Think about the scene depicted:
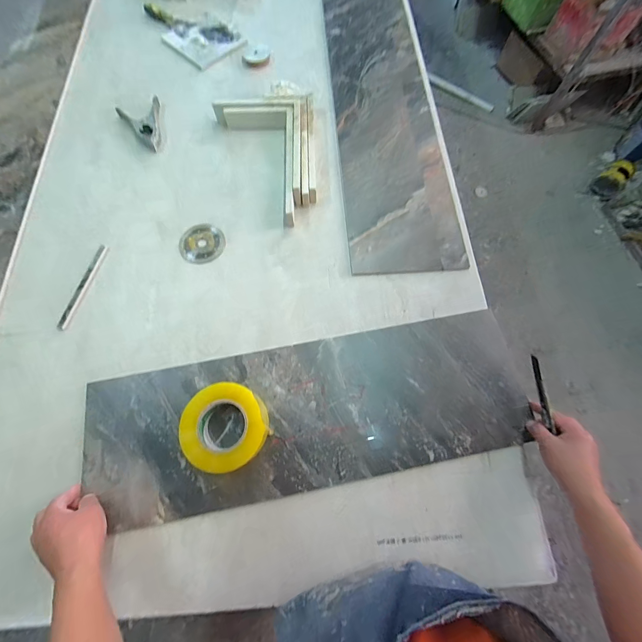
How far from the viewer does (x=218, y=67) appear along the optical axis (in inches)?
32.68

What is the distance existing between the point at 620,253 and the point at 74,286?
8.211 ft

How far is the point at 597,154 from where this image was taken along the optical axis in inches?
69.02

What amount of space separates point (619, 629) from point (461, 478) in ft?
0.716

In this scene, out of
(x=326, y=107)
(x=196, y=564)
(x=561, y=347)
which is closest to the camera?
(x=196, y=564)

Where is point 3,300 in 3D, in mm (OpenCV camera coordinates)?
(-643, -42, 602)

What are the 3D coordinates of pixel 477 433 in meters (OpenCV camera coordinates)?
(0.280, 0.202, 0.534)

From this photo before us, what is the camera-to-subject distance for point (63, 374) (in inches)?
22.21

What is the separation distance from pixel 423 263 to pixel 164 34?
1007 millimetres

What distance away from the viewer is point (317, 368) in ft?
1.865

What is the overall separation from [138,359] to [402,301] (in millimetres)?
543

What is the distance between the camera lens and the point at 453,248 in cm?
66.1

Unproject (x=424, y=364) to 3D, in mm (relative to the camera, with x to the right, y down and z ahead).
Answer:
(199, 85, 576)

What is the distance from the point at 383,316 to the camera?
61.4 cm

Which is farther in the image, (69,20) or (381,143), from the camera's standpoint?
(69,20)

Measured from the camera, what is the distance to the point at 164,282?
2.072ft

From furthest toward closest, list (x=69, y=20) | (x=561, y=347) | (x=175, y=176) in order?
(x=561, y=347) → (x=69, y=20) → (x=175, y=176)

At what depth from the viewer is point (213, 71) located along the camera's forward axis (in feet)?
2.706

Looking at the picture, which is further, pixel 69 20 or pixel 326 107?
pixel 69 20

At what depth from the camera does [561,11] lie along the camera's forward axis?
157.2 cm

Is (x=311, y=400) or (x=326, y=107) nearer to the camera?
(x=311, y=400)

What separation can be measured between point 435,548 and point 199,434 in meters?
0.429

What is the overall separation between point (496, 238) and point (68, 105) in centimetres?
194.7
